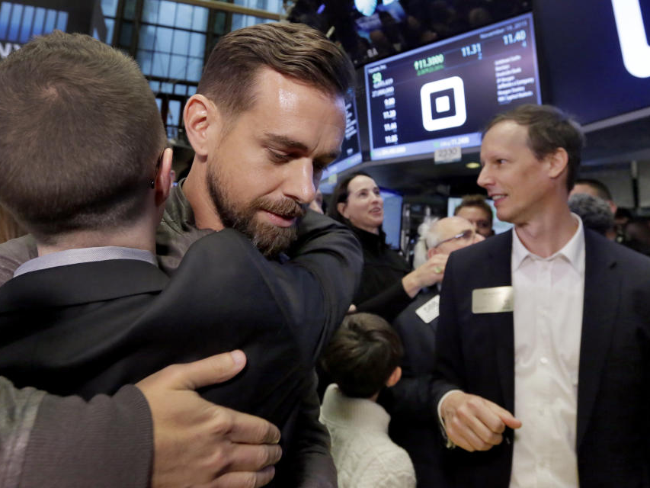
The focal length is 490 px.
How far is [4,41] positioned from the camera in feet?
14.0

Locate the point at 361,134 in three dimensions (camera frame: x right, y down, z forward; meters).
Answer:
(0.31, -0.93, 4.19)

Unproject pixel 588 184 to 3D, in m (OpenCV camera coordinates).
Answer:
(1.71, -0.39, 3.24)

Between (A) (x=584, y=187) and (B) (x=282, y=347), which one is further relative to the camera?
(A) (x=584, y=187)

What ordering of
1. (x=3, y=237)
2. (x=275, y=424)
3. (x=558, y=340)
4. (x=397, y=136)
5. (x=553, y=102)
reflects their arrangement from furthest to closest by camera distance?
(x=397, y=136) → (x=553, y=102) → (x=558, y=340) → (x=3, y=237) → (x=275, y=424)

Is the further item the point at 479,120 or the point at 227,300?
the point at 479,120

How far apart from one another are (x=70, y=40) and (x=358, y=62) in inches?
141

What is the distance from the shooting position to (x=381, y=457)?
1645 mm

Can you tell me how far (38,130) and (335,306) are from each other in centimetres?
54

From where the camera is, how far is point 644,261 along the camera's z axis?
1.77 meters

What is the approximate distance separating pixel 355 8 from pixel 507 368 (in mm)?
3249

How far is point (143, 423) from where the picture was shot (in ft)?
2.03

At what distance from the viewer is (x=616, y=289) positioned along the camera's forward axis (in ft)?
5.61

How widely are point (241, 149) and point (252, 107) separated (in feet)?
0.35

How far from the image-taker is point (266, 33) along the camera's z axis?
1.22 metres

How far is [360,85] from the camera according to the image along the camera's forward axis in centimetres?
400

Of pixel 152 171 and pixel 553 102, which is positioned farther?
pixel 553 102

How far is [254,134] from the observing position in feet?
3.73

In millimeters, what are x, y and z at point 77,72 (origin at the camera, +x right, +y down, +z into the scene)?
(-360, -248, 705)

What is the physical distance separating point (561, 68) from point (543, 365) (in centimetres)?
202

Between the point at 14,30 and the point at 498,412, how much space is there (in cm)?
499

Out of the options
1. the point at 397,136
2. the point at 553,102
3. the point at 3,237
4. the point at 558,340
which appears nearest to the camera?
the point at 3,237

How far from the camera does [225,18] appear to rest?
15365 mm
